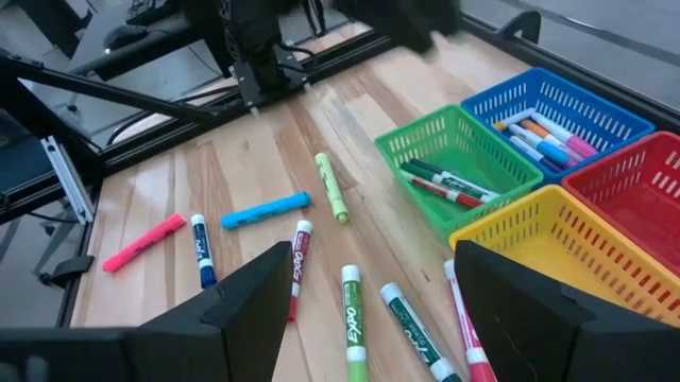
Quick check: fingertips to the pink marker @ (175, 222), along the approach axis, how far? Roughly is fine. Reply in plain English.
Answer:
The approach depth from the fingertips to the pink marker @ (175, 222) is about 13in.
Which is nearer to the fingers' tips: the teal marker @ (419, 335) or the red-capped marker @ (303, 232)? Reply in plain English.
Answer:
In the comparison of the teal marker @ (419, 335) and the red-capped marker @ (303, 232), the gripper's nearest is the teal marker.
Is the tool tip left of the pink marker @ (175, 222)?
Answer:
no
How far ahead along the tool axis is the thicker light-green marker @ (341, 213) from the TCP? Roughly is fine. Reply in plain English.
Answer:
The thicker light-green marker @ (341, 213) lies ahead of the gripper tips, along the gripper axis, by 11in.
Relative to the gripper, is the thicker light-green marker @ (341, 213) on the left?
Answer:
yes
